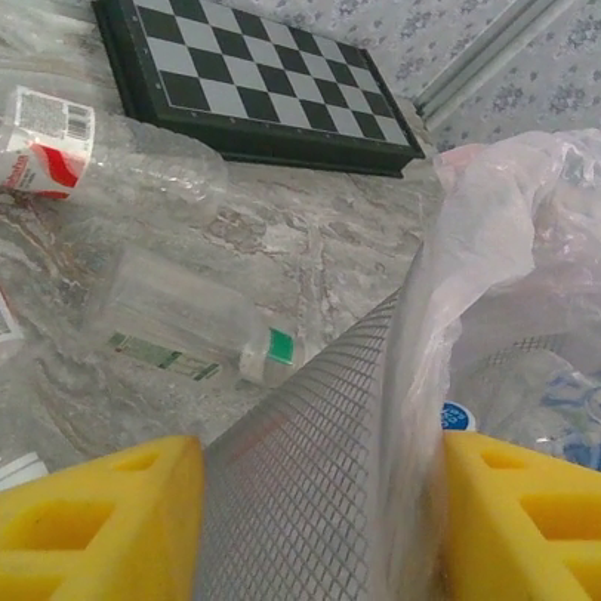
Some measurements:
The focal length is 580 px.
If the bottle at [156, 313] and the white cap at [24, 468] got mixed up and traded places, where would the bottle at [156, 313] sit relative to the white cap at [24, 468] afterward, left or right?
left
If you spun the picture half a turn, which of the white cap at [24, 468] or the bottle at [156, 313] would sit higher in the frame?
the white cap
With a dark bar growing down from the image's top, would the bottle at [156, 313] stay uncovered longer than the white cap at [24, 468]?
no
From the camera's view, the space between the bottle at [156, 313] and the white cap at [24, 468] lies on which side of the white cap at [24, 468], left or right?
right
